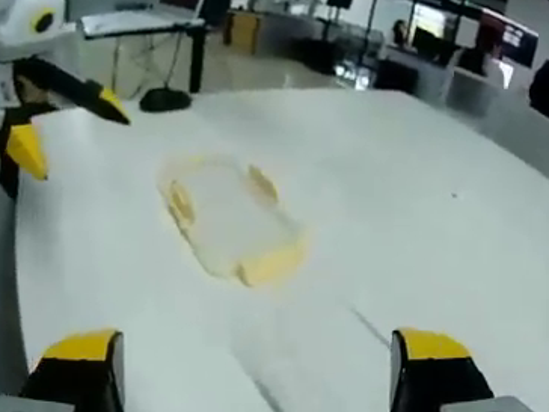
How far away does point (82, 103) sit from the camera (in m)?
0.274

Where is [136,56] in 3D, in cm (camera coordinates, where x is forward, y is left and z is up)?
(92.8, 46.6, 50.4)

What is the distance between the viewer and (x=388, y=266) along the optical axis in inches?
12.59

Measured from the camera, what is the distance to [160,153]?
416 mm

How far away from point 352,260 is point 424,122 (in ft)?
2.179

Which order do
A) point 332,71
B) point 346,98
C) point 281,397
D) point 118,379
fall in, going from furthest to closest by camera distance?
point 332,71, point 346,98, point 281,397, point 118,379

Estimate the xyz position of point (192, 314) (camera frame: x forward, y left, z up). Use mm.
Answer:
(234, 63, -85)

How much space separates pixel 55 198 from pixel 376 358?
0.358 metres

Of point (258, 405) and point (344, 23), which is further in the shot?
point (344, 23)

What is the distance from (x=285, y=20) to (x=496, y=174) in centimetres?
444.4

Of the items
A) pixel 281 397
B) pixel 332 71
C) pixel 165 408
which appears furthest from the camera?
pixel 332 71

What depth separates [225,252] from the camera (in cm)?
28.9

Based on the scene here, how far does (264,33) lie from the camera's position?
4185 millimetres

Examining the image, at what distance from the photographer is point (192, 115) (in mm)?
543

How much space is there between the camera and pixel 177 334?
0.216 m

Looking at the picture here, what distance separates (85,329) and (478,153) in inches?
34.99

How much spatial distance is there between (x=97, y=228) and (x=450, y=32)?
17.517 ft

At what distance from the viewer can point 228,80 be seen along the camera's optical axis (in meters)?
3.141

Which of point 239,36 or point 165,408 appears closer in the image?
point 165,408

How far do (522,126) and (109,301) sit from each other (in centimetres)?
145.1

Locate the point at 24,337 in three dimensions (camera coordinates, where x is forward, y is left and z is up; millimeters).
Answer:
(171, 183, -104)

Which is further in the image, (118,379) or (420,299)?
(420,299)

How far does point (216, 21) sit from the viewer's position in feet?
14.799
